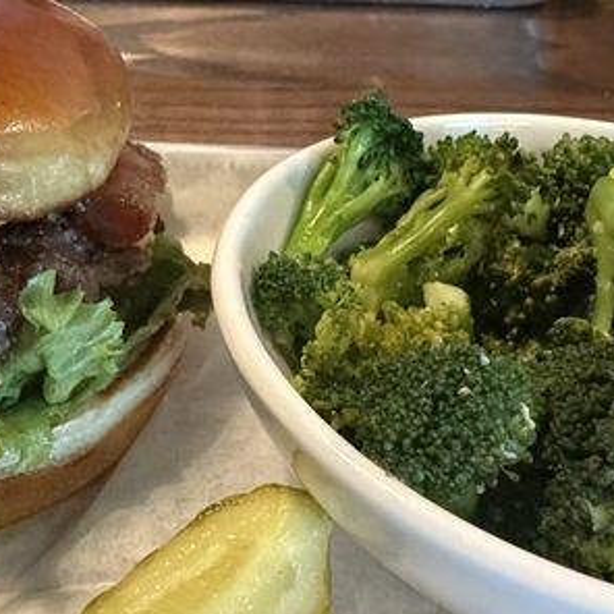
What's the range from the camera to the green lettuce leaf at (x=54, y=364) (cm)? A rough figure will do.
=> 41 centimetres.
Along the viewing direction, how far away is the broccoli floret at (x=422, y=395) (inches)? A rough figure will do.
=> 14 inches.
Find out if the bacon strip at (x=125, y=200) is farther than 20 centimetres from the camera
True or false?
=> True.
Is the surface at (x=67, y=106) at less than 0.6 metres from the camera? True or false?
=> True.
